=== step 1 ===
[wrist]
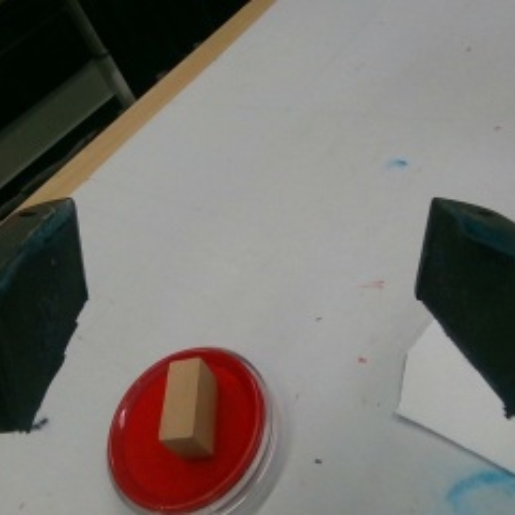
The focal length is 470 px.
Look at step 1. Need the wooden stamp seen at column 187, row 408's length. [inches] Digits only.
1.6

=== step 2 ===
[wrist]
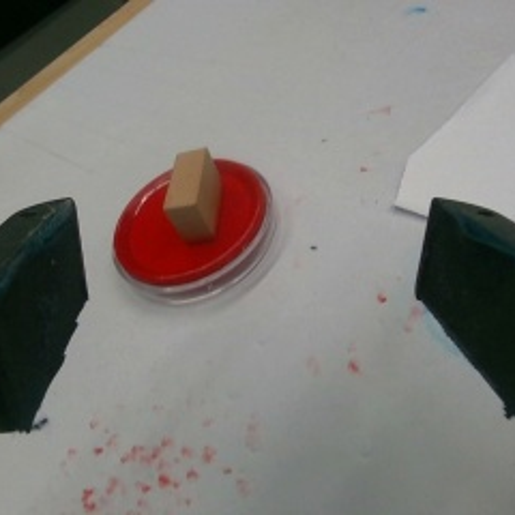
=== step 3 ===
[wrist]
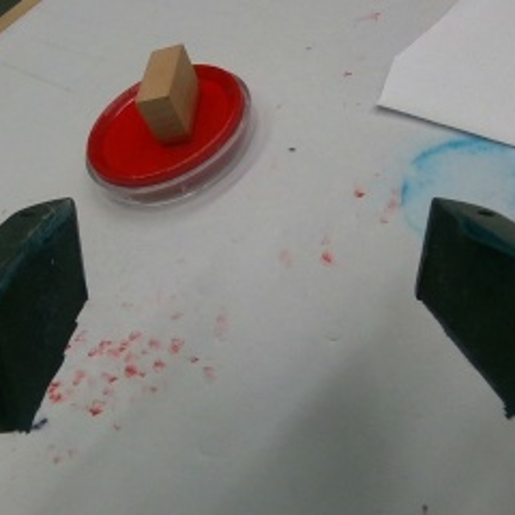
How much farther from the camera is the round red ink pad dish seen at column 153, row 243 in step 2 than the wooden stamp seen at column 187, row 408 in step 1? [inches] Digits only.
1.3

